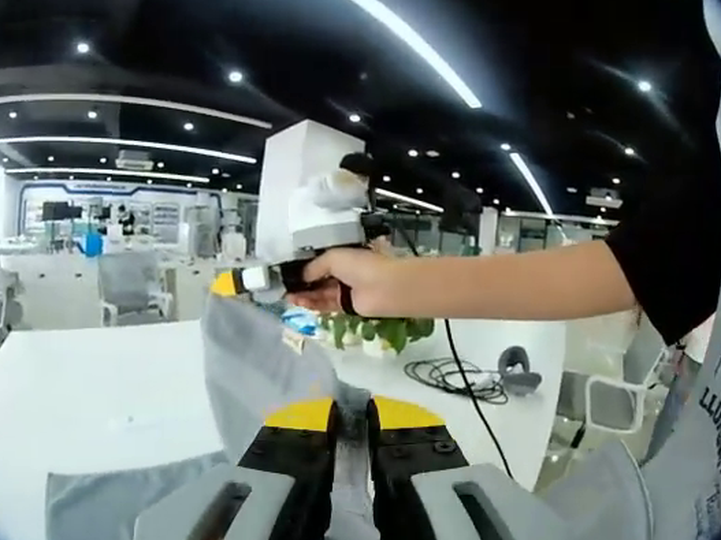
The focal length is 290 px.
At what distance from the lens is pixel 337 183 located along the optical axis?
0.265 metres

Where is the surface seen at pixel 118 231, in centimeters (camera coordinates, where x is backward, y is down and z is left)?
(-241.4, -42.6, 273.8)

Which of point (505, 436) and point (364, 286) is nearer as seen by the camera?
point (364, 286)

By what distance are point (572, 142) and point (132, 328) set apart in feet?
16.053

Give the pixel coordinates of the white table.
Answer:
(88, 394)

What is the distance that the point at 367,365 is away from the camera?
84.6cm

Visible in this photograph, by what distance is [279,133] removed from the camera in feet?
12.822

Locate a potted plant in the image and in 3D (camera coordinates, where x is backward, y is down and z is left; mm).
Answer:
[378, 331], at (-815, 175, -50)

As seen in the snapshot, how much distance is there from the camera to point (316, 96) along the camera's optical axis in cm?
309.0

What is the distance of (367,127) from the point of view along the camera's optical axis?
12.545 feet

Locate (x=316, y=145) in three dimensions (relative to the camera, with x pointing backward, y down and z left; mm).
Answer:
(-3557, -1635, 581)

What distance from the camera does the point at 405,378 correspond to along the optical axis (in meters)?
0.778

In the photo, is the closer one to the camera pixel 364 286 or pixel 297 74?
pixel 364 286

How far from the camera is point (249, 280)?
0.275 metres

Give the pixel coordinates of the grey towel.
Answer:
[255, 362]

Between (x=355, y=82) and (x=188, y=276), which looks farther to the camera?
(x=355, y=82)

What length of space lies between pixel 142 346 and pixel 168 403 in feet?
1.152

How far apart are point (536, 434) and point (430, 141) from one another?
4.315 metres

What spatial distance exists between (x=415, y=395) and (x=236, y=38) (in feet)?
10.290

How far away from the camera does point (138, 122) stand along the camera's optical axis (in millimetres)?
3168
